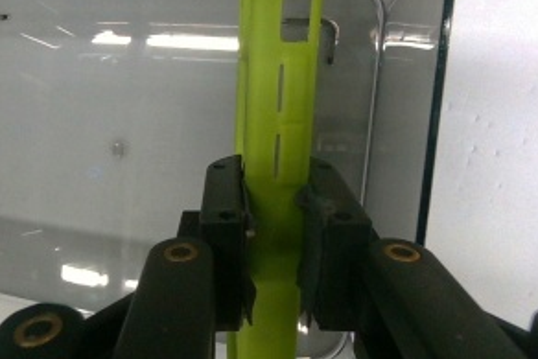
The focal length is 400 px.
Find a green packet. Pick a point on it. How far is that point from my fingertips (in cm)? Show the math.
Where the fingertips would meet: at (259, 192), depth ≈ 11.2 cm
Green packet: at (279, 115), depth ≈ 8.7 cm
Forward = object depth − fingertip depth = 8.7 − 11.2 = -2.5 cm
Right of the fingertips ≈ 0.2 cm
Down from the fingertips ≈ -1.8 cm
Straight-line distance = √(forward² + right² + down²) = √((-2.5)² + 0.2² + (-1.8)²) = 3.1 cm
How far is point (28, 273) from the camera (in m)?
0.20
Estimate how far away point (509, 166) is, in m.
0.15
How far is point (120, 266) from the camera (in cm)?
19.2
